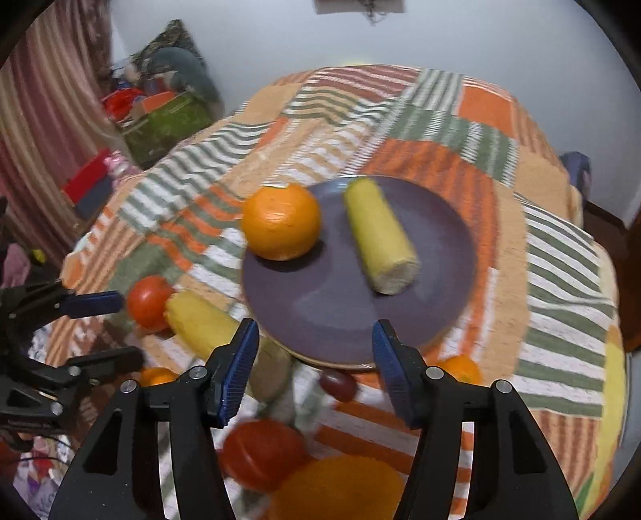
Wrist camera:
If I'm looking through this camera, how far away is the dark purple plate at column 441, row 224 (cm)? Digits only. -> 19.0
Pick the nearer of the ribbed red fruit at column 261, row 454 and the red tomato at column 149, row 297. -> ribbed red fruit
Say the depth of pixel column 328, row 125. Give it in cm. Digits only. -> 34.6
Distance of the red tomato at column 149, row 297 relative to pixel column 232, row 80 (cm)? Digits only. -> 151.7
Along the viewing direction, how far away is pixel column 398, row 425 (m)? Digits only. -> 0.113
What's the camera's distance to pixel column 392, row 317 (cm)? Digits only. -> 16.0
